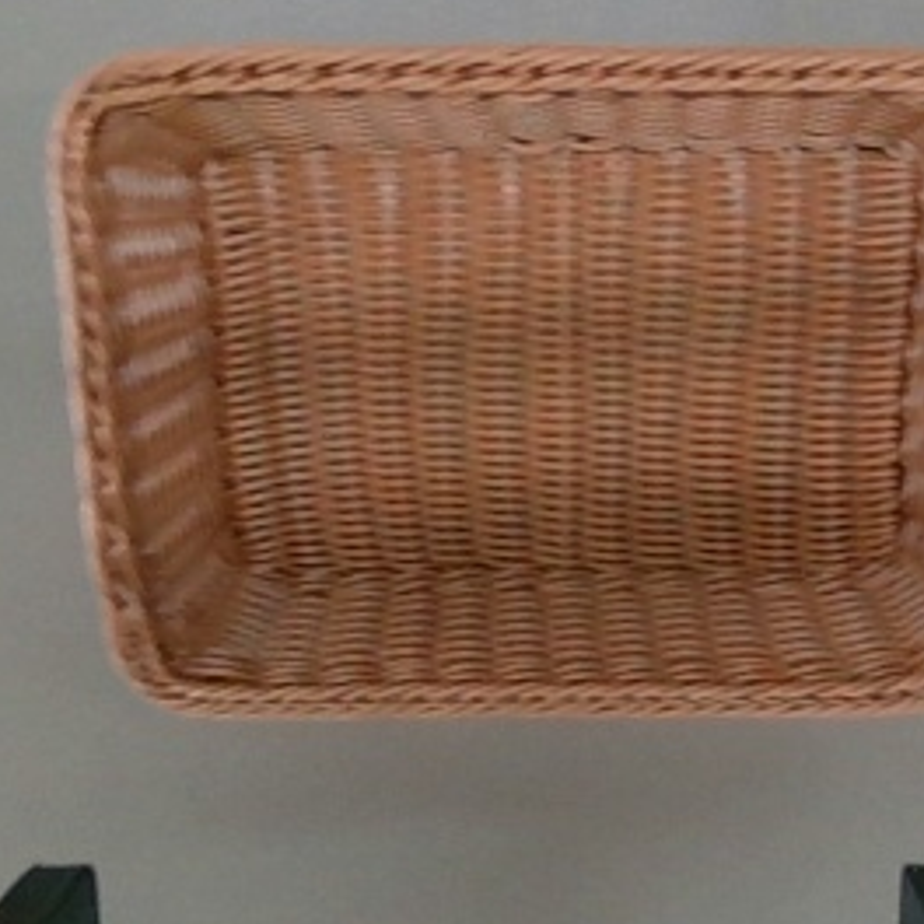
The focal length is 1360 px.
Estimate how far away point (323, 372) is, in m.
0.529
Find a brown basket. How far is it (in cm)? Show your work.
Pixel: (519, 383)
Edges: (554, 50), (554, 708)
Size in the image = 708 - 50 = 658 px
True size ≈ 23.6 cm
Distance from the camera = focal length × true size / size in the image = 1360 × 23.6 / 658 = 48.8 cm
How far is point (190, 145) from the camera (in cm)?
48.9
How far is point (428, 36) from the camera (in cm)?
50.0
